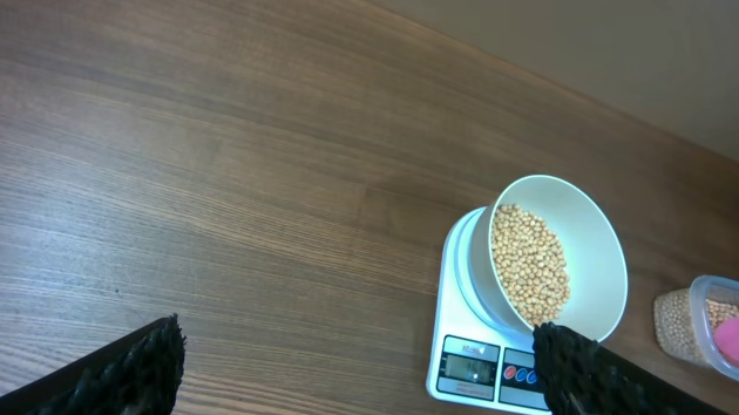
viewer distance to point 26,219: 318 millimeters
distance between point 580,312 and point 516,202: 132 millimeters
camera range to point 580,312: 396 millimeters
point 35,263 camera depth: 311 millimeters
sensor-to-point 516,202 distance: 422 millimeters
